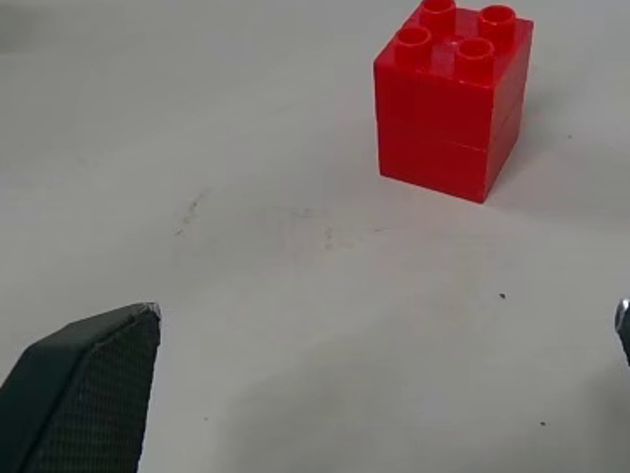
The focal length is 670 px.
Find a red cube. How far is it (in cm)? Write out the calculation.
Position in the image: (453, 70)
Edges: (431, 188), (462, 9)
Size in pixels = √((462 - 431)² + (188 - 9)²) = 182 px
Actual size ≈ 4.5 cm
Depth = focal length × actual size / size in pixels = 670 × 4.5 / 182 = 16.6 cm
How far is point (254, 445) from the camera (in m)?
0.128
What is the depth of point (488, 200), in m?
0.170
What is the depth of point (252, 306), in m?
0.153
